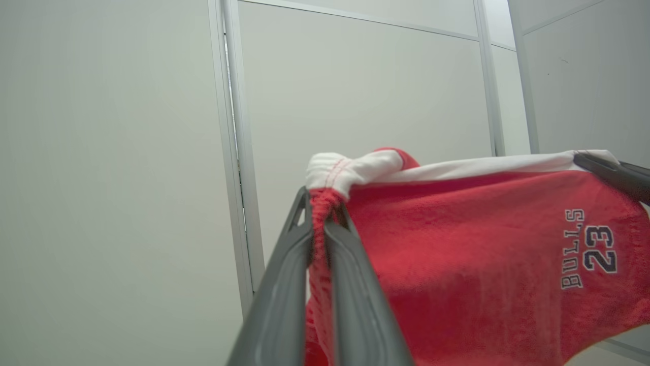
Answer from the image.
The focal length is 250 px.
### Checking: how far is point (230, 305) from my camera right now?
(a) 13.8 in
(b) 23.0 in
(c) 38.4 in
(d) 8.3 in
b

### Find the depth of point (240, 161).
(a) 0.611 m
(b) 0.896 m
a

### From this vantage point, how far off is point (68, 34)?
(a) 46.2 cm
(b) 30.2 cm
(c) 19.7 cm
a

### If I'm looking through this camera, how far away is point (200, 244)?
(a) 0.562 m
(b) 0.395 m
a

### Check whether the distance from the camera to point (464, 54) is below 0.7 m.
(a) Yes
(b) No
b

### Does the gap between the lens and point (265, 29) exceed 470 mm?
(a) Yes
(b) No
a

